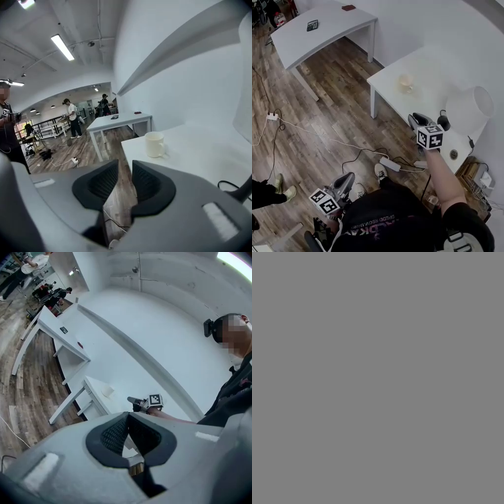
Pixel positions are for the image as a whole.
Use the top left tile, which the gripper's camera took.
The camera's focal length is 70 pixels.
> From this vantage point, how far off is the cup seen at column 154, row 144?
11.2 inches.
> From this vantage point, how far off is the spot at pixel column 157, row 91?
33.0 inches.
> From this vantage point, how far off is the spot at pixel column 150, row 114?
45.1 inches.
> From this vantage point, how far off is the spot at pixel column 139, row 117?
43.3 inches.
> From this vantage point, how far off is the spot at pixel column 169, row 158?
11.0 inches.
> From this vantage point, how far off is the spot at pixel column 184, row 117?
22.0 inches.
